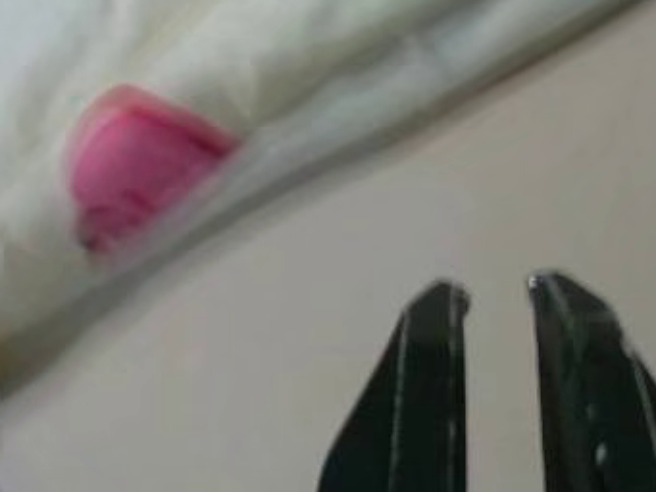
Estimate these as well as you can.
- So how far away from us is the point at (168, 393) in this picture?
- about 25.0 cm
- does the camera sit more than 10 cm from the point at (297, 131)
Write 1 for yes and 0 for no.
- 1
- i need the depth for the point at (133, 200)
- about 21.5 cm
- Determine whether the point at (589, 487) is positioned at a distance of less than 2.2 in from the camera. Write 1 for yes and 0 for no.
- 0
